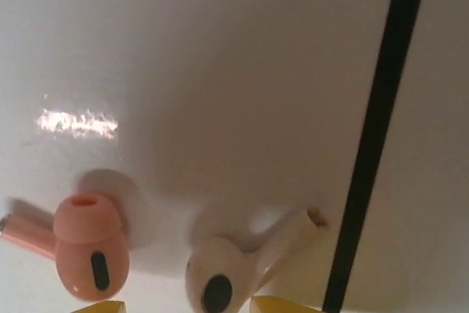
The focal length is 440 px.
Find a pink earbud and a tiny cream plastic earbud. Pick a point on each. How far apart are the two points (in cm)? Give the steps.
Pink earbud: at (85, 241), depth ≈ 8.9 cm
Tiny cream plastic earbud: at (223, 277), depth ≈ 8.8 cm
Gap across the image ≈ 2.9 cm
Depth gap = 8.9 − 8.8 = 0.1 cm
Straight-line distance = √(gap across the image² + depth gap²) = √(2.9² + 0.1²) = 2.9 cm
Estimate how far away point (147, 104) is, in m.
0.079
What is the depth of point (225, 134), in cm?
7.8
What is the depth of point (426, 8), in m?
0.060
